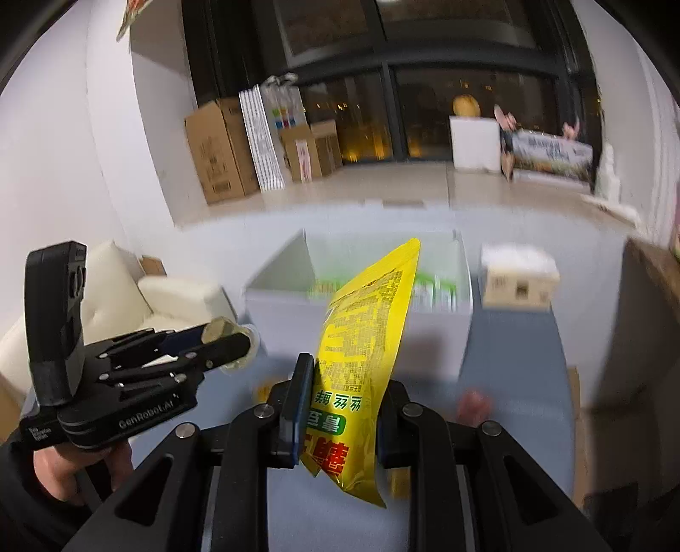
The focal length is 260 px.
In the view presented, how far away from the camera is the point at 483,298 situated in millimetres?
383

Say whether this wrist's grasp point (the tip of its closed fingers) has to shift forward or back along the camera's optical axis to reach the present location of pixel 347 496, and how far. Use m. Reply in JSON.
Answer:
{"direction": "forward", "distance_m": 0.076}

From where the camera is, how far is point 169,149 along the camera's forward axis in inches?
28.22

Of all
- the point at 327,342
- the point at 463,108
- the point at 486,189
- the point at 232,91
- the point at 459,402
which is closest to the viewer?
the point at 327,342

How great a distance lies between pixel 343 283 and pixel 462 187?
0.38 m

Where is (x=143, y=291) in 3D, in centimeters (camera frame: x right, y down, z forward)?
(-97.1, -1.0, 106.4)

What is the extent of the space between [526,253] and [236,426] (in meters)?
0.42

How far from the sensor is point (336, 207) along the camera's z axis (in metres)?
0.56

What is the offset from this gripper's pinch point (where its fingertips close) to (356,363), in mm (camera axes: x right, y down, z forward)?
(7, -10, -33)

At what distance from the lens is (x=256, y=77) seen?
0.90 meters

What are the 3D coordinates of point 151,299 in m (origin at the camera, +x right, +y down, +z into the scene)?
(-0.910, 0.028, 1.063)

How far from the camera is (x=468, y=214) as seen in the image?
0.45 metres

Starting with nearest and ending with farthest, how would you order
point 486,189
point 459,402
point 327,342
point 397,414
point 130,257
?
point 397,414, point 327,342, point 459,402, point 486,189, point 130,257

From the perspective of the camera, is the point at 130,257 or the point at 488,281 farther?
the point at 130,257

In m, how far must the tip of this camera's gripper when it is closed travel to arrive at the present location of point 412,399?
0.20

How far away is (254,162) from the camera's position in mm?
837

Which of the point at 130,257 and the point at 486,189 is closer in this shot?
the point at 486,189

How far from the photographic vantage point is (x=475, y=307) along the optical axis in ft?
1.28

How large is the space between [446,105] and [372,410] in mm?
1062

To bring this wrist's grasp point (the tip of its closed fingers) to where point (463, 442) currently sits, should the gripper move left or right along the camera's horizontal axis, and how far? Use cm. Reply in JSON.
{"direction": "right", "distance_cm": 3.8}

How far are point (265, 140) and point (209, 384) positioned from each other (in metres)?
0.79

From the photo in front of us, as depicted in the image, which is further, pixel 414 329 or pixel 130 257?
pixel 130 257

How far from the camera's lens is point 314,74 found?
780 millimetres

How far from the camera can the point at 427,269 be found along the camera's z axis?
0.43m

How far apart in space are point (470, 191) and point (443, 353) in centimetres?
43.6

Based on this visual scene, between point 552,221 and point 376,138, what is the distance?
2.525 ft

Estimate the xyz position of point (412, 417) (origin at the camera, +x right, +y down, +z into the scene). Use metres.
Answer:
(0.024, 0.038, 0.072)
